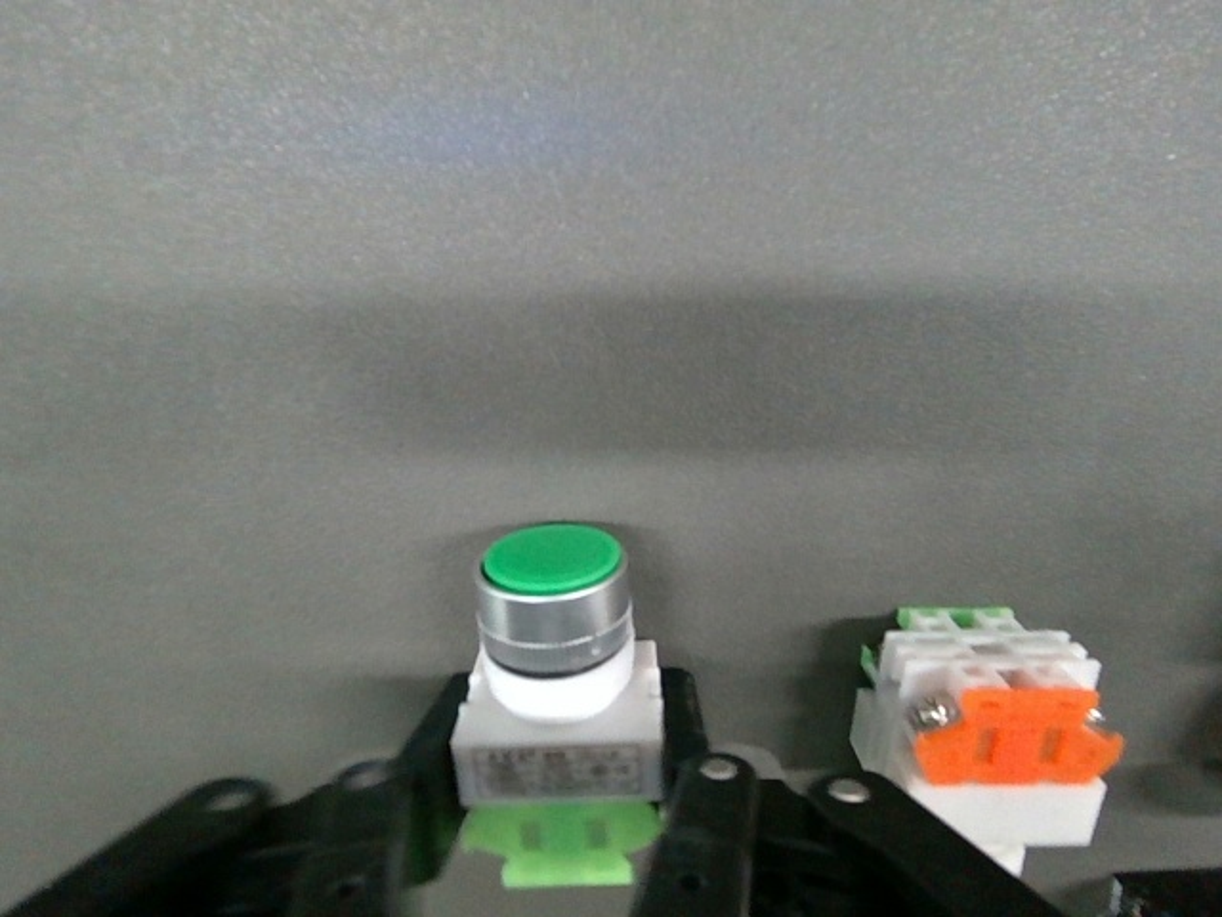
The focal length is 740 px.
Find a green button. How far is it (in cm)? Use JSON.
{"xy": [554, 558], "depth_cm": 13.1}
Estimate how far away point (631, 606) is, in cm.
13.7
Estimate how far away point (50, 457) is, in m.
0.136
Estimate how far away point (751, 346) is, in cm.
13.3
